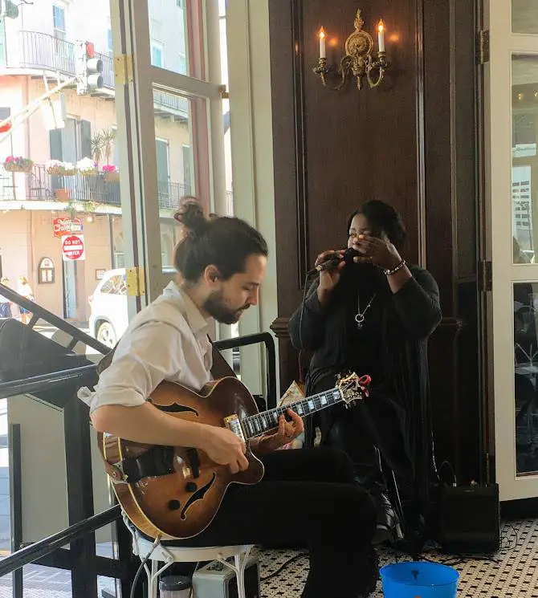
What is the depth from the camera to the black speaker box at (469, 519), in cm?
275.2
